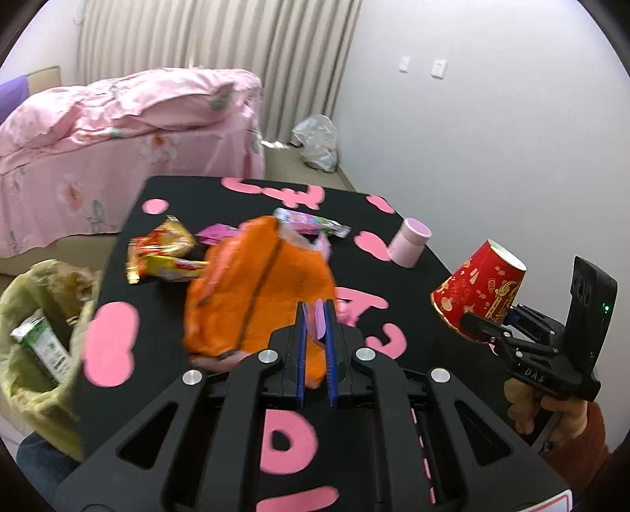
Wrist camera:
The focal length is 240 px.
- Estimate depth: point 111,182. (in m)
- 0.411 metres.
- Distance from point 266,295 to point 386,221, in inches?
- 14.3 inches.
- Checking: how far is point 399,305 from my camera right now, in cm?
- 30.3 centimetres.
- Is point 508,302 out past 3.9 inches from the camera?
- Yes.
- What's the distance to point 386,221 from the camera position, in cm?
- 48.7 centimetres.
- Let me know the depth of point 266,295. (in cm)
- 19.7 centimetres.
